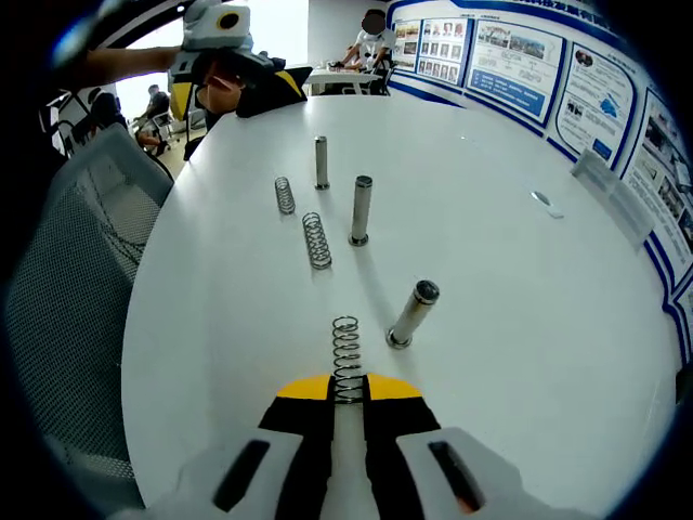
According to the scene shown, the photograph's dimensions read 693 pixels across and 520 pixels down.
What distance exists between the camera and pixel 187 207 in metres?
0.21

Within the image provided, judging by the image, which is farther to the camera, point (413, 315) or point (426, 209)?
point (426, 209)

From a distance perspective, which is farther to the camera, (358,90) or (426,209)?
(358,90)

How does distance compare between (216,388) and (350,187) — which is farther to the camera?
(350,187)

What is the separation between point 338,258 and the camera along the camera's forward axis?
0.18m

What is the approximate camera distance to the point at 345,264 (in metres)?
0.17

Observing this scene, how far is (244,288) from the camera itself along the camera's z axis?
156 mm

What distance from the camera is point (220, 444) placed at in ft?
0.29

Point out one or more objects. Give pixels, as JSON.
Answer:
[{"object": "mesh chair", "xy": [77, 271]}]

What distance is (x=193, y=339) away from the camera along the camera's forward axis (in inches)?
4.98

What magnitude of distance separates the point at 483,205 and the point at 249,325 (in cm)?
28.0

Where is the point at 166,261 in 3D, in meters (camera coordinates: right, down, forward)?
(-0.175, -0.006, 0.165)

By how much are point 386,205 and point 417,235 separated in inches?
1.91

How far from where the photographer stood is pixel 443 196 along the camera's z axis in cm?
24.3

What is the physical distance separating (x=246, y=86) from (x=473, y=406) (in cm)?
69.4

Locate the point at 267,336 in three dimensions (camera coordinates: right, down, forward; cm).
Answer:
(-5.3, 4.4, 13.5)

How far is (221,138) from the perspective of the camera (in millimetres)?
365

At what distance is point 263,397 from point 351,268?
110 mm
